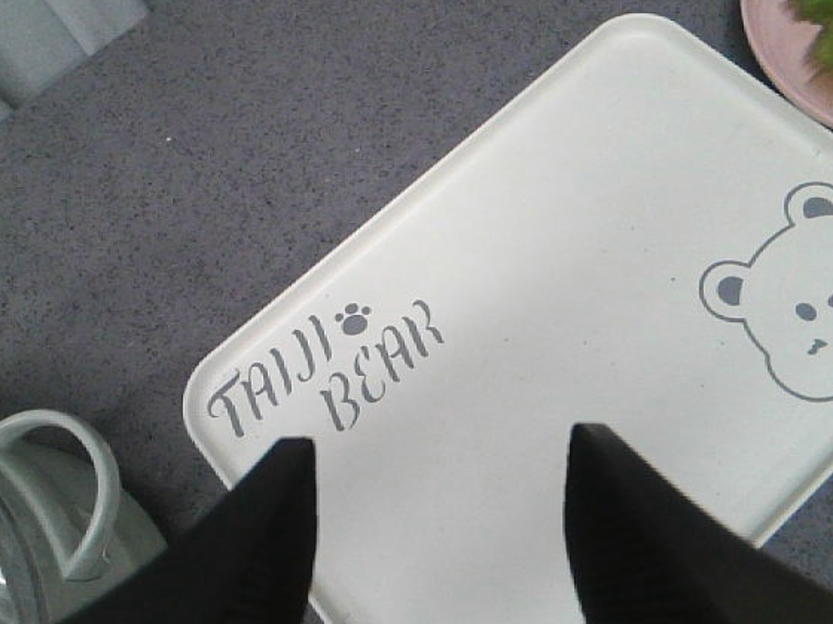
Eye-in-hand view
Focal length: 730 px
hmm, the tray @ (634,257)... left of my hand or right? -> Right
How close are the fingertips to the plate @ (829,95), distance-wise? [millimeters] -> 407 mm
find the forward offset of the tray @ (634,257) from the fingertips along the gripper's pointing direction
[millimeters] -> 287 mm
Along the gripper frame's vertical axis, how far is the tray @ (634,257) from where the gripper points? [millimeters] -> Down 61 mm
